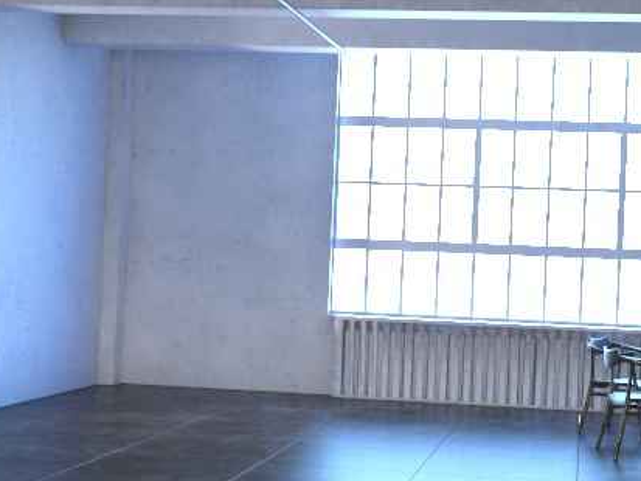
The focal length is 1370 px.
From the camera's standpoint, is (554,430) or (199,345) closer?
(554,430)

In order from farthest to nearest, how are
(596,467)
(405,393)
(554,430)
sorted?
1. (405,393)
2. (554,430)
3. (596,467)

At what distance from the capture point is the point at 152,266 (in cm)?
1510

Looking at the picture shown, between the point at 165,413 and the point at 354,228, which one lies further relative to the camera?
the point at 354,228

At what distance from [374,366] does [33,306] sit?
141 inches

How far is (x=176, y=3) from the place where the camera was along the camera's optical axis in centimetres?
1138

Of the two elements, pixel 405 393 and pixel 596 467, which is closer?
pixel 596 467

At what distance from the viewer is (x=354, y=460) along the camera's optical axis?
9.96 m

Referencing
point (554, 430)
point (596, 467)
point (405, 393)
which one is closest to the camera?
point (596, 467)

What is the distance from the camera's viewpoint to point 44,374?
1346cm

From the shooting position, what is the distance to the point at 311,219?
14764 mm

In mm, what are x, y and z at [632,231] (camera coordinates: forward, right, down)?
(14225, 3259, -89)

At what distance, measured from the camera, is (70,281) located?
14.0 meters

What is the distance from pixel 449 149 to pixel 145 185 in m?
3.35

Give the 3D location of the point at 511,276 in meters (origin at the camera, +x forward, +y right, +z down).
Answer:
(14.46, 2.02, 0.39)

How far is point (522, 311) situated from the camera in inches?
568

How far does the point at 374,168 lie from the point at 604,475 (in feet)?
19.3

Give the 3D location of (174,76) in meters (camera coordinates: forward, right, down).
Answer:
(15.09, -1.58, -1.78)

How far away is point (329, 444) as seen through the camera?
10748 millimetres

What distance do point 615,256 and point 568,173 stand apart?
3.30ft

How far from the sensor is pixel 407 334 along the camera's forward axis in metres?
14.3

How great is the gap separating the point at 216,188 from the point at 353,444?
193 inches

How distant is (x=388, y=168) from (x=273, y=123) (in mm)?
1332
